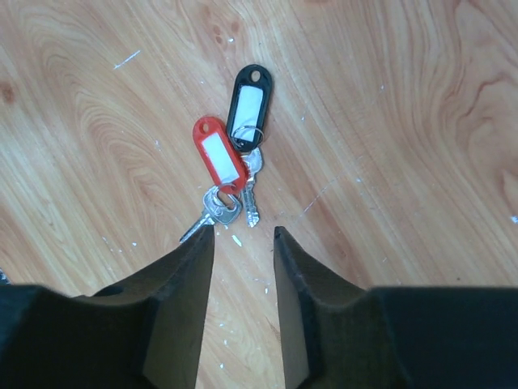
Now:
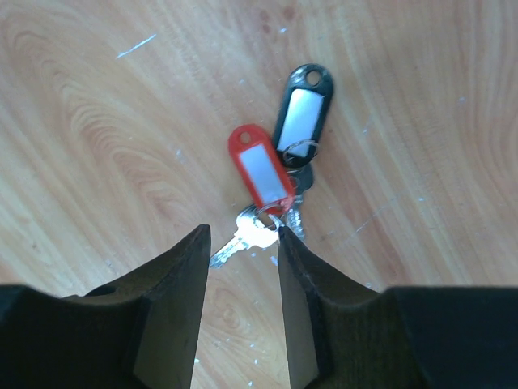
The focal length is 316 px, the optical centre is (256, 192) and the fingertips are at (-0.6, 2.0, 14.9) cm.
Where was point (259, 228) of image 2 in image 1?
[219, 207]
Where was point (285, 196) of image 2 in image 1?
[238, 177]
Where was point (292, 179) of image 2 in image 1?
[244, 163]
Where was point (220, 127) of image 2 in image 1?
[187, 120]
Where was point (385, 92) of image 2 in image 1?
[316, 85]
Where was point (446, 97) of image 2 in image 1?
[368, 86]
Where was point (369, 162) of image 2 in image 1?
[309, 146]
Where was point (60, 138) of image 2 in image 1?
[73, 133]
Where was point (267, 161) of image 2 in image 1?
[223, 147]
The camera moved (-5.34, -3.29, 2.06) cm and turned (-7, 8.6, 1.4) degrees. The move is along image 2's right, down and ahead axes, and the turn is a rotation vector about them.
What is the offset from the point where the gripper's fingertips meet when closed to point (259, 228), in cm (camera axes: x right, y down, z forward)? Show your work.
Match in image 1: (219, 207)
Lens distortion: small
With the camera's turn undone = (219, 207) rotated by (7, -8.6, -1.4) degrees = (169, 170)
Parallax in x = 169 - 259 = -90 px
Pixels from centre = 169 - 256 = -87 px
Depth = (focal length × move right - pixels from centre × move ahead) / parallax = (316 × (-5.34) - (-87) × 2.06) / (-90) = (-1687.44 - (-179.22)) / (-90) = -1508.22 / (-90) = 16.8 cm
Right of the camera = (x - centre x) × depth / focal length = (259 - 256) × 16.8 / 316 = 0.2 cm
Down from the camera = (y - centre y) × depth / focal length = (228 - 192) × 16.8 / 316 = 1.9 cm
Offset = (right, down, depth) - fingertips = (0.2, 1.9, 16.8) - (-0.6, 2.0, 14.9) = (0.8, -0.1, 1.9) cm
Would the fingertips close on that exact spot? maybe
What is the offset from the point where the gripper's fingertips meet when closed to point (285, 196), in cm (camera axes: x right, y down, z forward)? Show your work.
Match in image 1: (238, 177)
Lens distortion: small
With the camera's turn undone = (238, 177) rotated by (7, -8.6, -1.4) degrees = (188, 138)
Parallax in x = 188 - 285 = -97 px
Pixels from centre = 188 - 256 = -68 px
Depth = (focal length × move right - pixels from centre × move ahead) / parallax = (316 × (-5.34) - (-68) × 2.06) / (-97) = (-1687.44 - (-140.08)) / (-97) = -1547.36 / (-97) = 16.0 cm
Right of the camera = (x - centre x) × depth / focal length = (285 - 256) × 16.0 / 316 = 1.5 cm
Down from the camera = (y - centre y) × depth / focal length = (196 - 192) × 16.0 / 316 = 0.2 cm
Offset = (right, down, depth) - fingertips = (1.5, 0.2, 16.0) - (-0.6, 2.0, 14.9) = (2.1, -1.8, 1.1) cm
Would the fingertips close on that exact spot? no
